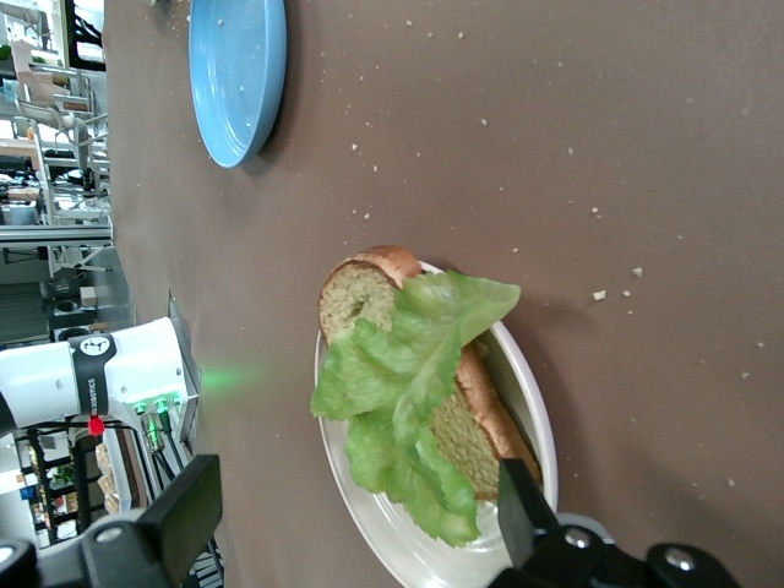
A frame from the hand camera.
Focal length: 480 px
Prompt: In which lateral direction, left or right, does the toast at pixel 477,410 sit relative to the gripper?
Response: Right.

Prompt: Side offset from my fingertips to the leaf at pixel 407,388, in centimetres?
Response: 1.7 centimetres right.

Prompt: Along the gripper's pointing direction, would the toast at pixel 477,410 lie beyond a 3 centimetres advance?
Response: Yep.

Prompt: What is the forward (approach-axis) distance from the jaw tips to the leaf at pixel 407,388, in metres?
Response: 0.066 metres.

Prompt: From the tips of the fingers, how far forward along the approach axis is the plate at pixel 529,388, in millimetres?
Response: 34 millimetres.

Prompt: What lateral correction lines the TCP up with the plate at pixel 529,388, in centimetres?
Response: 6.7 centimetres right.

